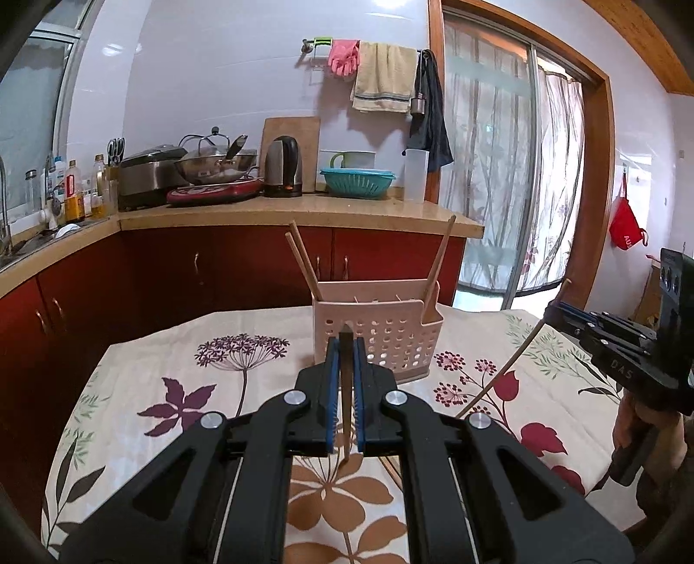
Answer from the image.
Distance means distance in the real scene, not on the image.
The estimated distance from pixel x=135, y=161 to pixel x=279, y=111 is 26.1 inches.
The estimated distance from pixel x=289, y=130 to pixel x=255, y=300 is 29.9 inches.
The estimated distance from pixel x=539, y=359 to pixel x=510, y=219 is 49.7 inches.
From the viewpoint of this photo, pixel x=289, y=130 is 40.0 inches away.
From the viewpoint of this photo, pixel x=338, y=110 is 40.0 inches away.
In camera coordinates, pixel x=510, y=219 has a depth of 54.4 inches.
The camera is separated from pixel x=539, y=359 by 16.4 inches.
